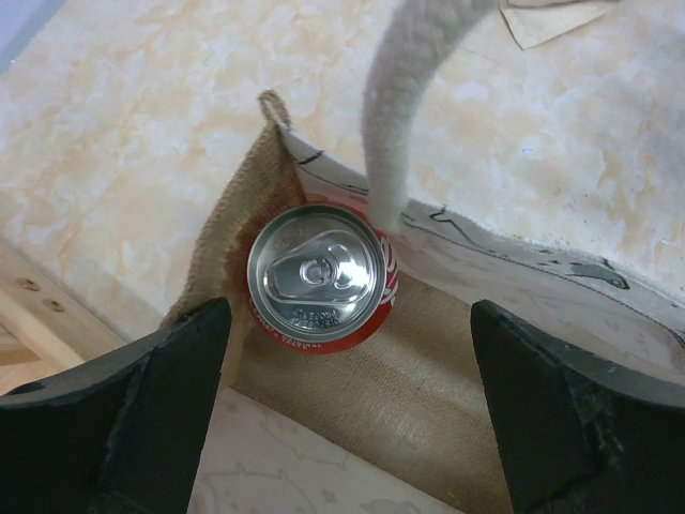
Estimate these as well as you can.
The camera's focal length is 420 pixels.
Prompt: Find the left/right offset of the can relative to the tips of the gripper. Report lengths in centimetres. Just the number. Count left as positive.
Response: +1.0

